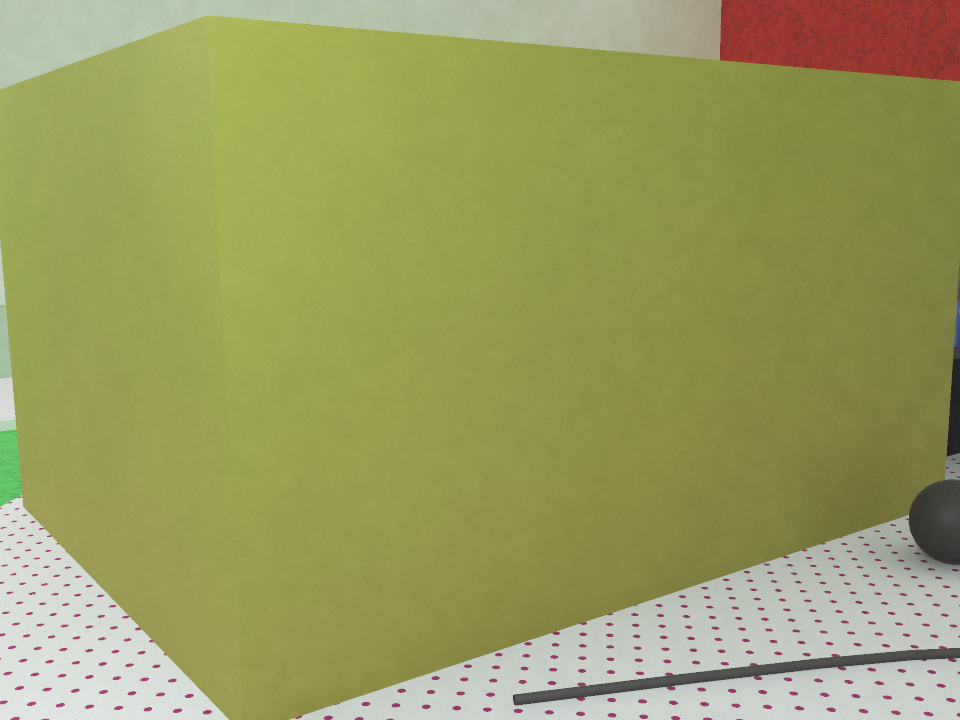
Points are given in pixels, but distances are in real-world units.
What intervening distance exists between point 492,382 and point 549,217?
6.3 cm

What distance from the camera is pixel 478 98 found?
35.4 centimetres

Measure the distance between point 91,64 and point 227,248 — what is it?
0.430ft

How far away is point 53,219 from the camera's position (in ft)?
1.50

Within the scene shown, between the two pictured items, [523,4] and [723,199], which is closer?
[723,199]

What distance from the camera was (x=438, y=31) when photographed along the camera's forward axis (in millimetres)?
4463

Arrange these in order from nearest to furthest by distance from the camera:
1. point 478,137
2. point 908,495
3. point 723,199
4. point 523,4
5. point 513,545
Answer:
1. point 478,137
2. point 513,545
3. point 723,199
4. point 908,495
5. point 523,4

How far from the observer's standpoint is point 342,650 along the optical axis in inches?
13.80

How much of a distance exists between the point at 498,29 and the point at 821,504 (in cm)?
439.0

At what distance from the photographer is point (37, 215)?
0.48 m

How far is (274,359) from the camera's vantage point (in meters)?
0.32

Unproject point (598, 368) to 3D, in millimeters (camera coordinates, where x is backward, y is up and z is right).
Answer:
(-402, -3, 46)

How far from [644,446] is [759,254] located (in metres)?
0.10

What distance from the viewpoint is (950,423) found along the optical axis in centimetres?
65.5

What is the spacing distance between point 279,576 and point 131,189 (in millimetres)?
145

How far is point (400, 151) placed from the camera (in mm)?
339

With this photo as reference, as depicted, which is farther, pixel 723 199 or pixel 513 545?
pixel 723 199

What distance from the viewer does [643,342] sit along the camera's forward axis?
0.41 metres

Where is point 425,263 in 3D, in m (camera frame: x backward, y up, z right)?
(-0.350, 0.032, -0.018)

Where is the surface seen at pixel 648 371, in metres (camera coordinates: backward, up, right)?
(-0.418, -0.005, 0.067)

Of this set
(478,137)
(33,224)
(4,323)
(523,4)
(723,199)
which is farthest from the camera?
(523,4)

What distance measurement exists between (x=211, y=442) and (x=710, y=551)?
0.23 metres

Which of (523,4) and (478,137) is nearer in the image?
(478,137)
